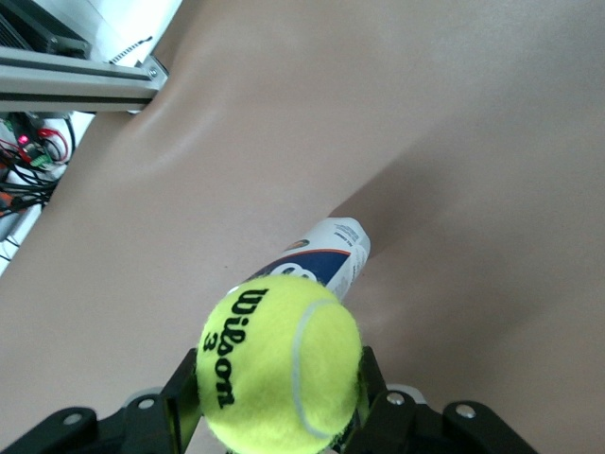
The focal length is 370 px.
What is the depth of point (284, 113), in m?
0.427
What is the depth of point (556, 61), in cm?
33.7
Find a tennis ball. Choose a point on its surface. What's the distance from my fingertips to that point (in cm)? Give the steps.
Where the fingertips would meet: pixel (280, 361), depth ≈ 16.4 cm
Tennis ball: pixel (280, 349), depth ≈ 11.7 cm
Ahead = object depth − fingertip depth = 11.7 − 16.4 = -4.7 cm
Right of the fingertips ≈ 0.3 cm
Down from the fingertips ≈ -2.1 cm
Total distance = √(ahead² + right² + down²) = √((-4.7)² + 0.3² + (-2.1)²) = 5.2 cm
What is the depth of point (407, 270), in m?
0.437
